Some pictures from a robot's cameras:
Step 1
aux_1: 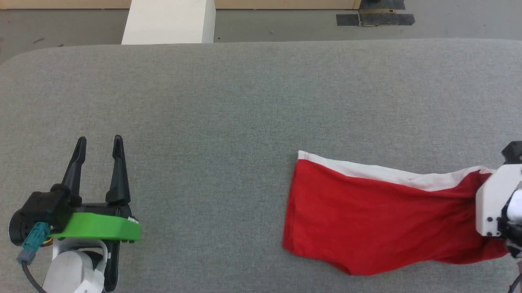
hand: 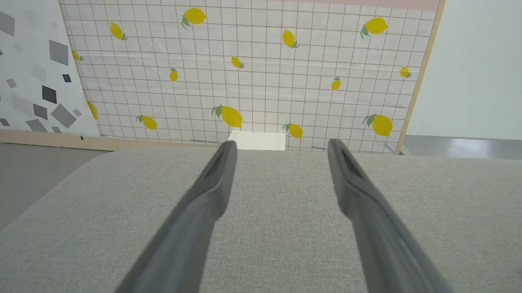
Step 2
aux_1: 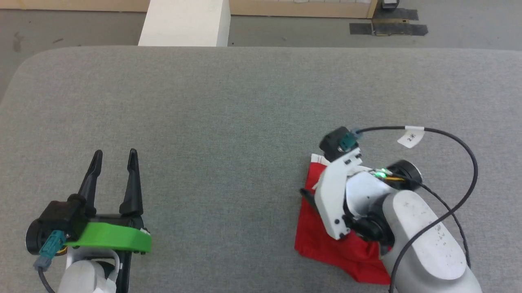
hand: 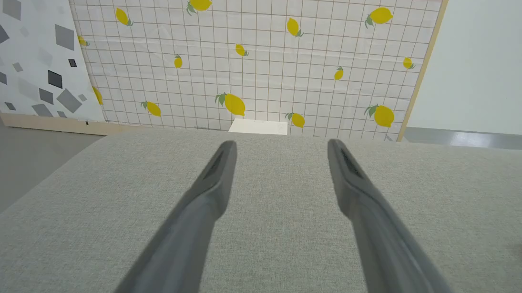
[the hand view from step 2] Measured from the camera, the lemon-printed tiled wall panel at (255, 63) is 31.8 inches away.
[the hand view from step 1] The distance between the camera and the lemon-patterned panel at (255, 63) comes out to 30.9 inches.
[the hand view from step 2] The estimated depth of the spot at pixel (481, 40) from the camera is 32.6 inches.
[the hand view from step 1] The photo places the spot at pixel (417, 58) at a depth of 28.5 inches.
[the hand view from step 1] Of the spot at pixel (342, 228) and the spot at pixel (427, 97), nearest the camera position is the spot at pixel (342, 228).
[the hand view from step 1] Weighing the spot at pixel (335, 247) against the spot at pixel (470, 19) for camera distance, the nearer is the spot at pixel (335, 247).
